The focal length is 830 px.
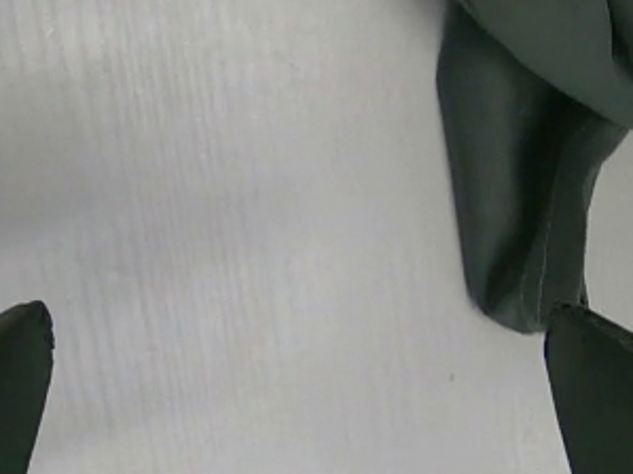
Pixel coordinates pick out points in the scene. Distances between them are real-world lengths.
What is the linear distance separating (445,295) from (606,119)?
7.3 cm

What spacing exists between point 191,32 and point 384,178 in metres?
0.072

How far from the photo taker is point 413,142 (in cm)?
24.8

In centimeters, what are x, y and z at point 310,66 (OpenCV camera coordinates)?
(-0.2, -4.7, 22.8)

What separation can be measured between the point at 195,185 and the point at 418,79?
0.241ft

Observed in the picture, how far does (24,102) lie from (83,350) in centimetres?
6.5

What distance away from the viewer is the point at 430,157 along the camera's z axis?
25.2 cm

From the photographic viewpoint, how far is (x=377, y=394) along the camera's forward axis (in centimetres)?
26.3

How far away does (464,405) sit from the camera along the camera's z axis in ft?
0.921

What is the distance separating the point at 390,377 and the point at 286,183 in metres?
0.074

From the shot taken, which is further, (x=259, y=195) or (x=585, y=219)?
(x=585, y=219)

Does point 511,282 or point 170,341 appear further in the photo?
point 511,282

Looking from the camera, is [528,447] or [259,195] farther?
[528,447]

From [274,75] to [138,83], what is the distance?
3.7 cm

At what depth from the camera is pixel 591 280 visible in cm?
29.2

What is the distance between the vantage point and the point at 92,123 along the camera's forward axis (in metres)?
0.204

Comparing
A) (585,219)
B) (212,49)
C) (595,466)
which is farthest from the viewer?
(585,219)

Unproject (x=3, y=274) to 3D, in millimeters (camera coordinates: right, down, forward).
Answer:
(-77, 9, 202)

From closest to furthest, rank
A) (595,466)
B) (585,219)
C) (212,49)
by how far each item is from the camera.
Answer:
(595,466)
(212,49)
(585,219)

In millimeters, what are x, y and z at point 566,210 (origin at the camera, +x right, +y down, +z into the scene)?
(76, -8, 258)

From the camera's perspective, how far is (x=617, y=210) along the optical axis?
29.0cm

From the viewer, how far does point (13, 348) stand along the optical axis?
0.130m

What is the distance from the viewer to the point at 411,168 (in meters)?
0.250
